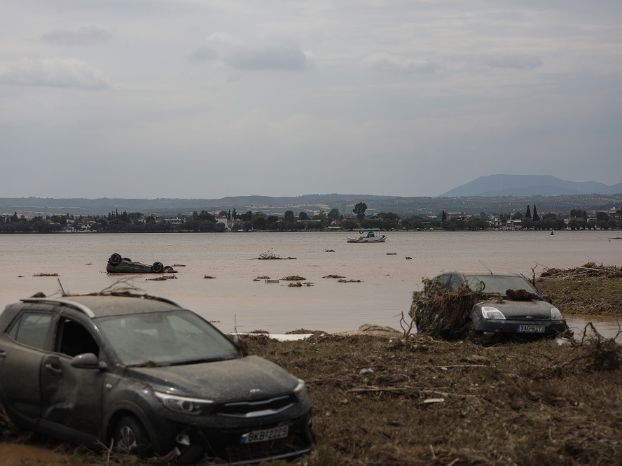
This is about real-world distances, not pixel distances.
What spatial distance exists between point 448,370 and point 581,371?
166 cm

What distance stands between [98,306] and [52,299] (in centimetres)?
71

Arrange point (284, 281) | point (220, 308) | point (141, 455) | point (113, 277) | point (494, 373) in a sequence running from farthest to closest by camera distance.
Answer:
point (113, 277)
point (284, 281)
point (220, 308)
point (494, 373)
point (141, 455)

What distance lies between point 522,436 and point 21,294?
117ft

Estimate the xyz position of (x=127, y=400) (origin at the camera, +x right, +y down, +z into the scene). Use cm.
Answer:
(-158, 144, 698)

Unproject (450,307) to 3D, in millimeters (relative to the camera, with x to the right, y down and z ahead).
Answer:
(2514, 1350, 14660)

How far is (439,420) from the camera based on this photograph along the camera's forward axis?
829cm

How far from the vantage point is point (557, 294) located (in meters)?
26.6

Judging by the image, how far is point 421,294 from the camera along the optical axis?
55.1 ft

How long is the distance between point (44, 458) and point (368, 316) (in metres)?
18.4

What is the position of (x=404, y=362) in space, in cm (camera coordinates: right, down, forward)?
(128, 177, 1106)

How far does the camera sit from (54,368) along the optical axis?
25.6 ft

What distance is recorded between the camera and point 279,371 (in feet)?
25.2

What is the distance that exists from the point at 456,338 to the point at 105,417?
856cm

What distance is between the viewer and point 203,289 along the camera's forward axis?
4217 cm

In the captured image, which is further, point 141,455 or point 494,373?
point 494,373

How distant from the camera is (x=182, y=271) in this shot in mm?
61111

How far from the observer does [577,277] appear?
30.7 metres

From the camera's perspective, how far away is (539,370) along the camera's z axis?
10.3 meters

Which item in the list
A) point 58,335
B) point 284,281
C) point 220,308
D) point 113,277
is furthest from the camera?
point 113,277

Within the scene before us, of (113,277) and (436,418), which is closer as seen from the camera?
(436,418)

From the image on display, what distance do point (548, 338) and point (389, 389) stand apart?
5421mm

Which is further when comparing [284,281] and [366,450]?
[284,281]
